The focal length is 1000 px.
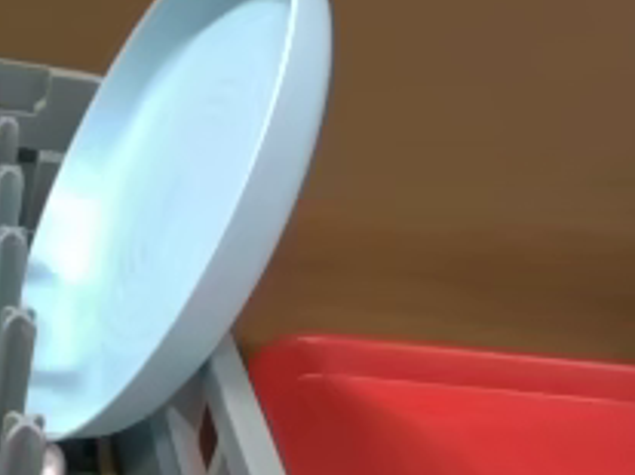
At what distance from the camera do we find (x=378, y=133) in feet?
2.191

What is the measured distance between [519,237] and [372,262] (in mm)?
140

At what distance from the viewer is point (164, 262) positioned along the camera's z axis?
34.4 centimetres

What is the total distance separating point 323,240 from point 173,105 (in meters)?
0.246

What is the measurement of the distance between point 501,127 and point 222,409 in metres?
0.467

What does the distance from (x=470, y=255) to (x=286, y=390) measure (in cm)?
23.8

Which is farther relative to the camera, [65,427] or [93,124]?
[93,124]

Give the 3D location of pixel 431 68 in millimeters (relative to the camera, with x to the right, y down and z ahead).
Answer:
(66, -105, 658)

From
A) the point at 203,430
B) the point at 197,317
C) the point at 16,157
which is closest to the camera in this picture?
the point at 197,317

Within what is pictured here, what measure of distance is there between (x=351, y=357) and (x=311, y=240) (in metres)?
0.148

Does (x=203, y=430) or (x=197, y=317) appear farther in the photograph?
(x=203, y=430)

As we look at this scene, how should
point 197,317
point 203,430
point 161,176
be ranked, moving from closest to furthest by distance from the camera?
point 197,317 < point 203,430 < point 161,176

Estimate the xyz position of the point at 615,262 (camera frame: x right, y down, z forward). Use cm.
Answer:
(18.9, 1.7, 71.0)

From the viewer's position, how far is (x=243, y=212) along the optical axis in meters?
0.256

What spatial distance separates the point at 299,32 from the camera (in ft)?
0.880

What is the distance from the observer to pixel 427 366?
0.493 m

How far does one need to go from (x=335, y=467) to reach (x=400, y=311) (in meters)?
0.163

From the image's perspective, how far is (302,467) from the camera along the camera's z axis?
0.405 metres

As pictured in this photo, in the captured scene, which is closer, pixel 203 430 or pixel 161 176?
pixel 203 430

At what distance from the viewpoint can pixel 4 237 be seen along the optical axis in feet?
1.057

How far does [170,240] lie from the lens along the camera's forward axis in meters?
0.350

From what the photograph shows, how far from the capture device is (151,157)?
0.387m

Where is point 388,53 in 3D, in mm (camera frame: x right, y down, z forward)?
(39, -113, 644)
